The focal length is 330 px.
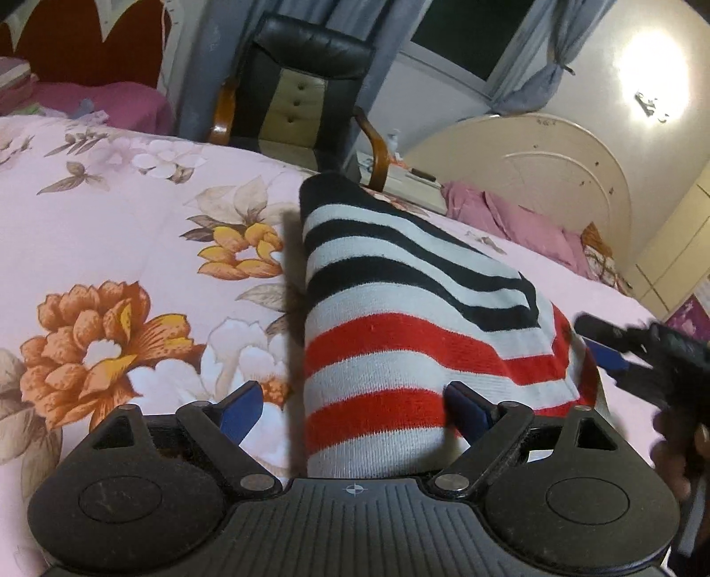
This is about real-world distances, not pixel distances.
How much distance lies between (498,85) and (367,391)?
1.718 m

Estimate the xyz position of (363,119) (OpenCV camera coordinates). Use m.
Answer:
(0.027, -0.682, 1.067)

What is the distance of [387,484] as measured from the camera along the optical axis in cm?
6.1

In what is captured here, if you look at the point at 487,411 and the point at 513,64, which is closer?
the point at 487,411

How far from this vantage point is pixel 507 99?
1.220 meters

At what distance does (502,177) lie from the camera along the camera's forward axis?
149.9 cm

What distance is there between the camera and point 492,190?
1555 millimetres

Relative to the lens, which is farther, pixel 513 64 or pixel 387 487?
pixel 513 64

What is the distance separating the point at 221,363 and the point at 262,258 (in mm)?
83

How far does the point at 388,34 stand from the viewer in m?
0.942

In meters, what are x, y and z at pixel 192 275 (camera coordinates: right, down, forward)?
(-0.095, -0.019, 0.176)

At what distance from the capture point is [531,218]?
154.9 centimetres

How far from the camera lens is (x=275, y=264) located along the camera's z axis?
0.211m

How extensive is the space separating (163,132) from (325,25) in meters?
0.782

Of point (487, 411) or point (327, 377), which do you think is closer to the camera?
point (487, 411)

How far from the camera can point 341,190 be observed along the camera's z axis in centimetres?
20.3

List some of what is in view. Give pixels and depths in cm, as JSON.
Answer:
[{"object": "pink floral bedsheet", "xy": [111, 249], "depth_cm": 15.9}, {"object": "cream headboard", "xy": [542, 173], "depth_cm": 147.7}, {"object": "small striped garment", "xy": [391, 311], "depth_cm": 14.4}]

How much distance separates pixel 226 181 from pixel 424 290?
18.7cm
